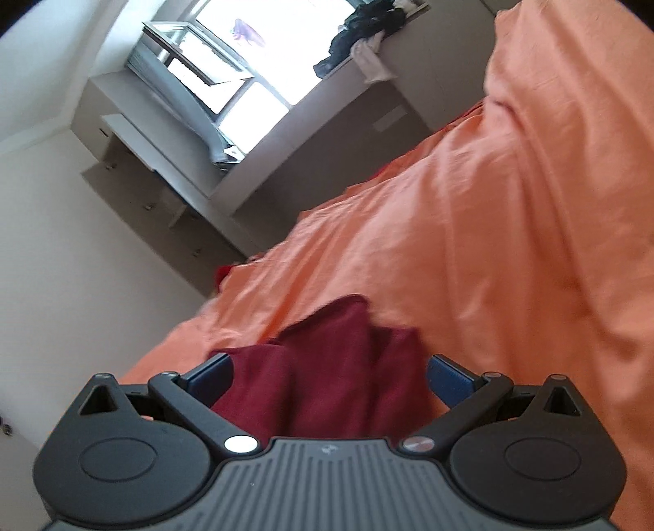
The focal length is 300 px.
Q: depth of the point at 497,174
A: ~22.4cm.
Q: From this vantage point, how far off is the point at 312,190?
A: ~231.0cm.
Q: How far back from the point at 583,239 is the point at 396,99 along the optical axis?
A: ~163.3cm.
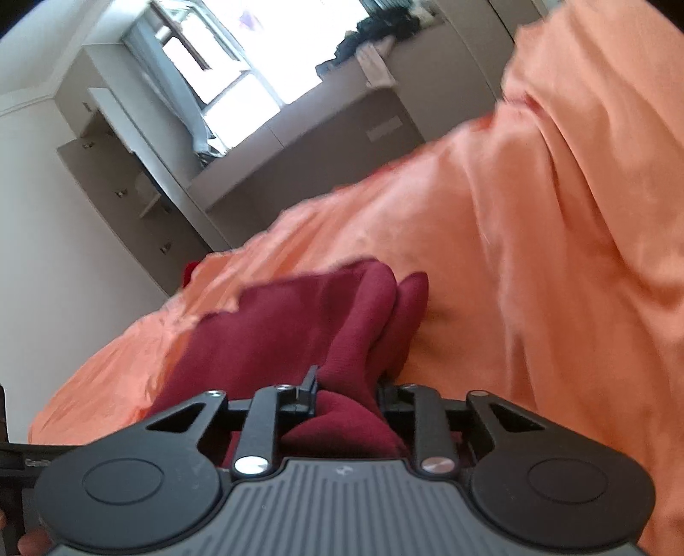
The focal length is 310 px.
Q: depth of the point at 92,235
A: ~157.0cm.
Q: From this vantage point, how far off is the point at 491,219?
A: ~21.7cm.
Q: How far back from the point at 528,326 is the point at 98,166 along the optical axis?
A: ~152.9cm.
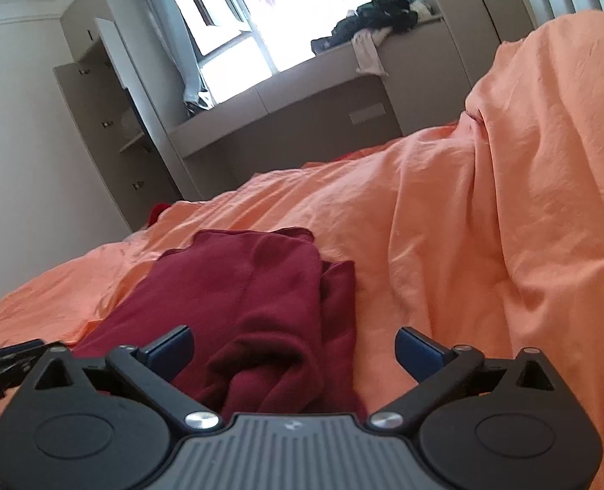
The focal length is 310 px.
Q: depth of the point at 520,35
A: ~111.2cm.
Q: From this vantage point, how far off is the point at 38,273?
A: ~136.9cm.
Q: How far back from the point at 71,145 is the point at 129,198 along the optical axis?
A: ~41.6cm.
